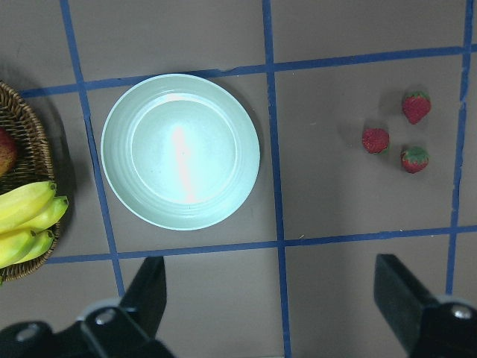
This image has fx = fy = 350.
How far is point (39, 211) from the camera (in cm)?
39.1
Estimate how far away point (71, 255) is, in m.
0.498
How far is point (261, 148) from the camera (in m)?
0.454
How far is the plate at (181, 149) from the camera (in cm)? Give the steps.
Actual size ≈ 19.6 cm
Opposite edges: (104, 126), (256, 177)
Size in pixels = √((256 − 104)² + (177 − 126)²) = 160 px
Distance from the camera = focal length × actual size / size in pixels = 350 × 19.6 / 160 = 42.9 cm
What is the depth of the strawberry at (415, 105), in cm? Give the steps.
Actual size ≈ 3.2 cm
Opposite edges: (406, 95), (424, 115)
Size in pixels = √((424 − 406)² + (115 − 95)²) = 27 px
Distance from the camera = focal length × actual size / size in pixels = 350 × 3.2 / 27 = 41.5 cm
